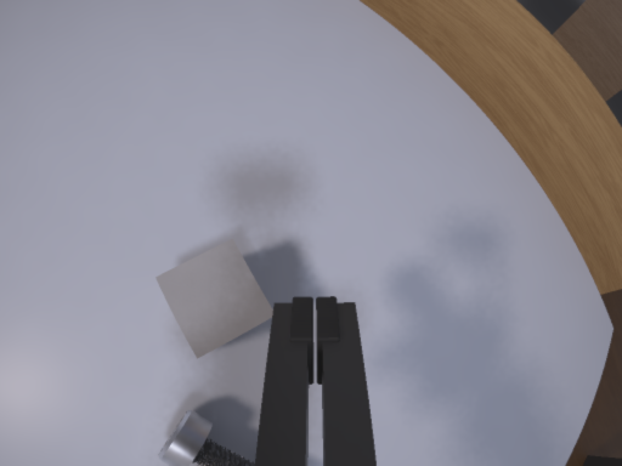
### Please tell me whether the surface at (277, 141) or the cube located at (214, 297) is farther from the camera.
The surface at (277, 141)

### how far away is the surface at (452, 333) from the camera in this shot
22.5 centimetres

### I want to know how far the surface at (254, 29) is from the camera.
28.1 centimetres

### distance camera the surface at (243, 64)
25.8 centimetres

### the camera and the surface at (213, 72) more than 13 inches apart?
No

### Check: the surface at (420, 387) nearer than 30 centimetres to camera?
Yes

